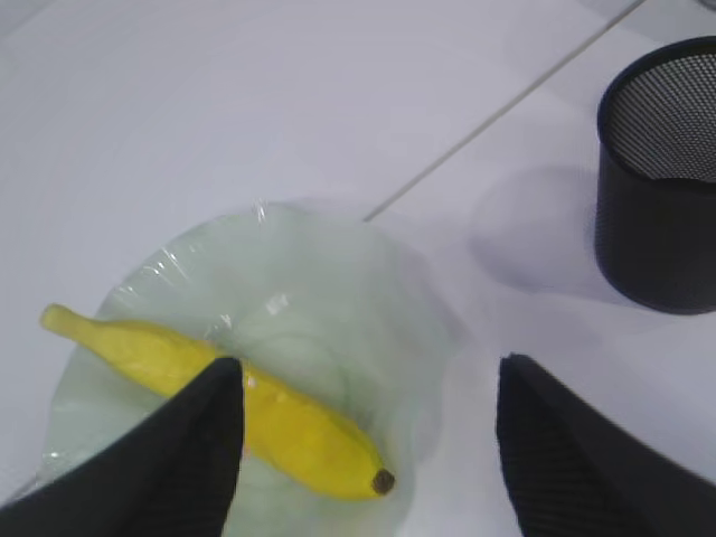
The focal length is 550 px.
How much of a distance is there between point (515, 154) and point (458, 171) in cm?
3.8

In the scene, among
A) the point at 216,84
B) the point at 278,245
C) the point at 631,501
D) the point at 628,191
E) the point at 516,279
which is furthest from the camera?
the point at 216,84

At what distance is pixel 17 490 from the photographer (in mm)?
347

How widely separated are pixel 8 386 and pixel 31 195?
186mm

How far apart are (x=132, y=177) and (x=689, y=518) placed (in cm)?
47.3

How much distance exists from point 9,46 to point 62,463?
578mm

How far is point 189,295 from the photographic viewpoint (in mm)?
345

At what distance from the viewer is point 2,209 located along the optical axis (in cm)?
50.0

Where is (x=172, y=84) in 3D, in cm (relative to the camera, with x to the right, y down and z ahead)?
(-17.4, -15.5, 51.9)

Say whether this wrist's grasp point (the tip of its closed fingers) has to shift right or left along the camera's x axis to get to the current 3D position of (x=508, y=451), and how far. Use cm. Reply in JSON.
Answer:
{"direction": "right", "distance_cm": 2.7}

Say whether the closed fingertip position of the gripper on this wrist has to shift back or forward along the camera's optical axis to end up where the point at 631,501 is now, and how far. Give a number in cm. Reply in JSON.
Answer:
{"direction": "back", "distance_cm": 5.4}

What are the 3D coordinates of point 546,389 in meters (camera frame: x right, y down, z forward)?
(0.033, 0.025, 0.099)

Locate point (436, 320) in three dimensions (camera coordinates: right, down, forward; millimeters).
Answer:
(45, 41, 316)

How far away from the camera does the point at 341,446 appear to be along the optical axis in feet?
0.79

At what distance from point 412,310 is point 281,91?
244 mm

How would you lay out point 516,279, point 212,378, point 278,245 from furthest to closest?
point 278,245, point 516,279, point 212,378

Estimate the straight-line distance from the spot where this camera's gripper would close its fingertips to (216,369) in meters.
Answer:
0.03

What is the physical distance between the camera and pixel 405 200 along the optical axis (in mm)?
368

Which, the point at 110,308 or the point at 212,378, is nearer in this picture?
the point at 212,378

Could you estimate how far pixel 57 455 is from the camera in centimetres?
29.9

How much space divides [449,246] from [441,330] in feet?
0.18

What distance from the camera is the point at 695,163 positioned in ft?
0.96

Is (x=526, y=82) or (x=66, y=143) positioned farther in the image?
(x=66, y=143)

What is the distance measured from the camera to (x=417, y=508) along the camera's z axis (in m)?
0.27

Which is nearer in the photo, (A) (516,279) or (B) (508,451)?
(B) (508,451)

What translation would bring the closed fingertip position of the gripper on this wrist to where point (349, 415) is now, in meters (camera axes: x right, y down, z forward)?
(-0.007, 0.059, 0.183)

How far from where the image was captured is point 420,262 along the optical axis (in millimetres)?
340
